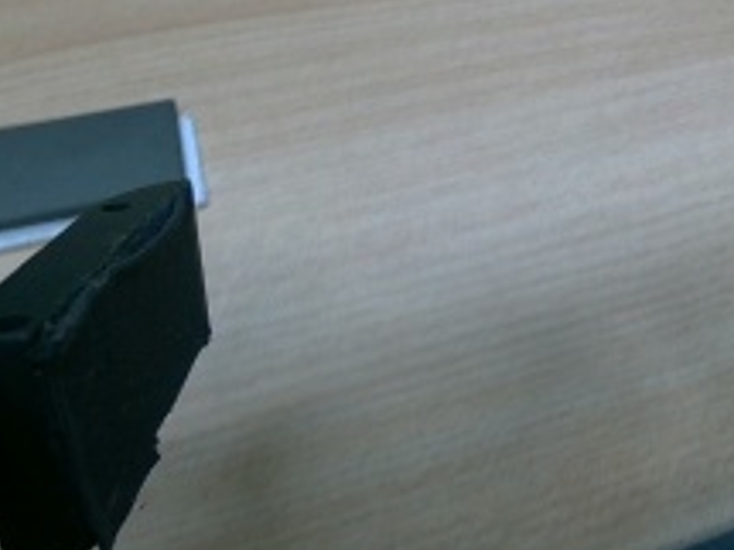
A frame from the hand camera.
Please tell me the depth of the spot at pixel (121, 121) as seen from the camera. Report lengths in cm. Leave out the unit.

13.9

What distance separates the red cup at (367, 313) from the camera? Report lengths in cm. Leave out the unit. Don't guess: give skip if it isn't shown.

skip

Can you tell how far the spot at pixel (179, 514) is from the camera? Report lengths in cm. Leave out the unit.

11.1

Do you see a wooden table anywhere? True or false?

True.

